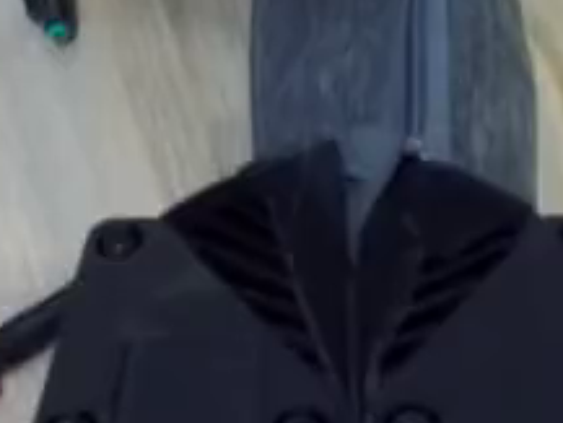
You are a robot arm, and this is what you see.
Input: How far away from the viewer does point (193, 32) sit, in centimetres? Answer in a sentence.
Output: I'd say 32.4 centimetres.
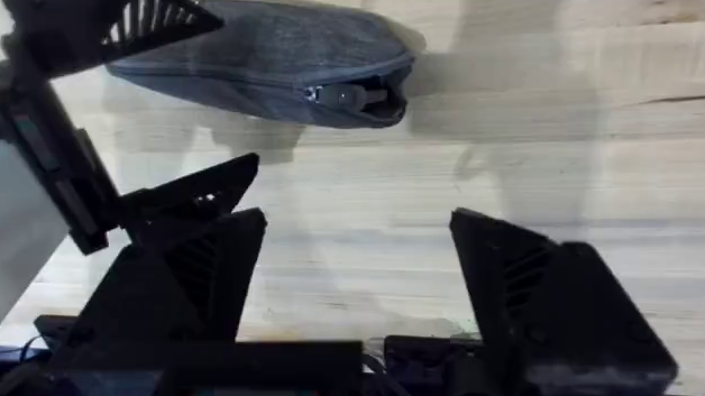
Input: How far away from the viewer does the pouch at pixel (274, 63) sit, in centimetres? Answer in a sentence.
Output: I'd say 28.5 centimetres.
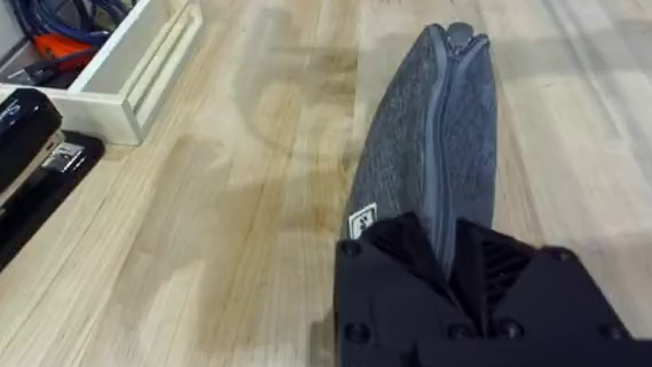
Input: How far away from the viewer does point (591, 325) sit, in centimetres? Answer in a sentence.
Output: I'd say 10.8 centimetres.
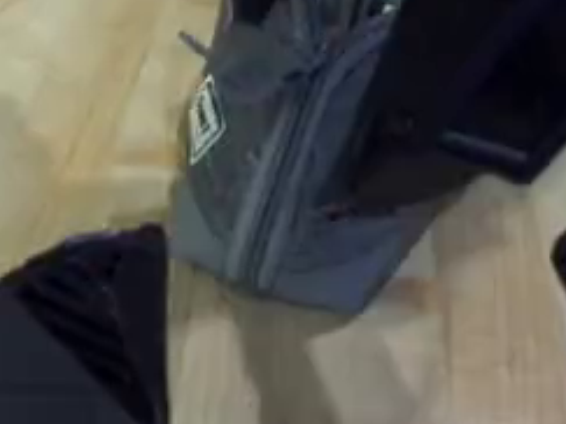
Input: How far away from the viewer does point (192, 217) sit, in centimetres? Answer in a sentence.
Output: I'd say 31.2 centimetres.
